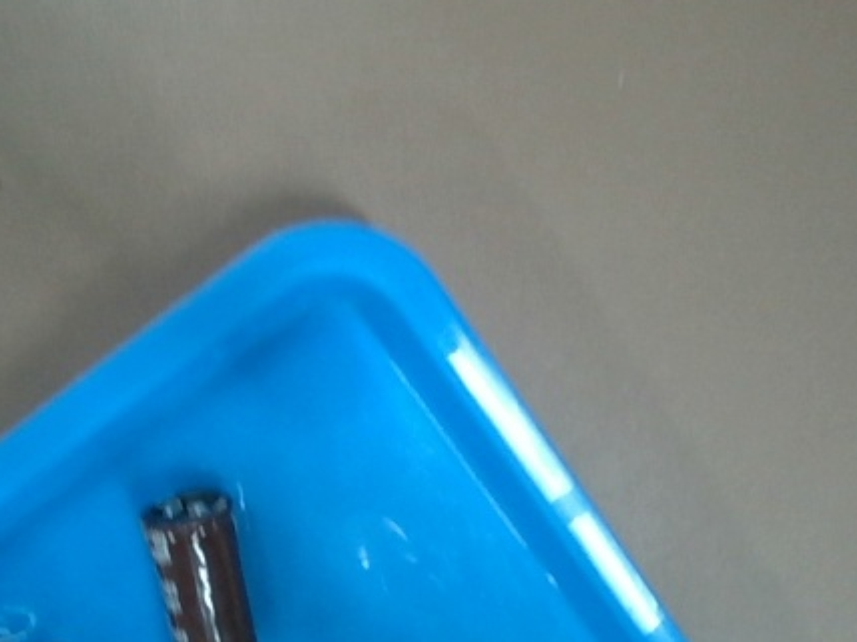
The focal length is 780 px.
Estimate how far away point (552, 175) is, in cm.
24.7
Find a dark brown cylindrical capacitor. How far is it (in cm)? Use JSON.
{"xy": [191, 534], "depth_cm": 23.2}
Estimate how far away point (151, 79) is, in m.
0.232
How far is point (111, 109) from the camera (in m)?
0.233
